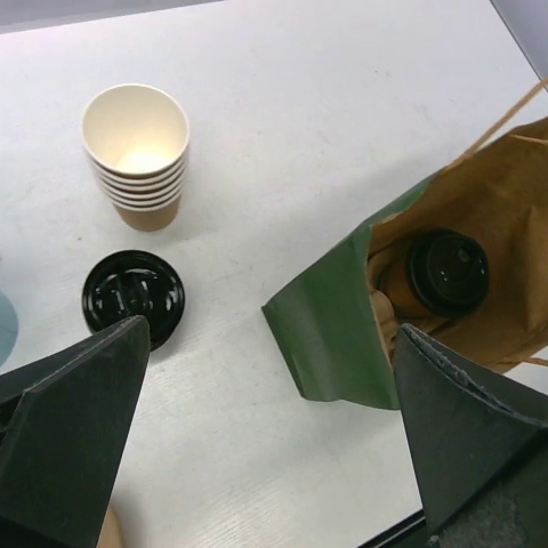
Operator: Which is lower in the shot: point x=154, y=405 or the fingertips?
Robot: Point x=154, y=405.
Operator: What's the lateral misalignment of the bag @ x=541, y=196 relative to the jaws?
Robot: Right: 223 mm.
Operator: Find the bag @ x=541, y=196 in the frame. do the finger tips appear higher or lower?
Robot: Lower.
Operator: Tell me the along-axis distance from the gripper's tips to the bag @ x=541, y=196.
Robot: 219 mm.
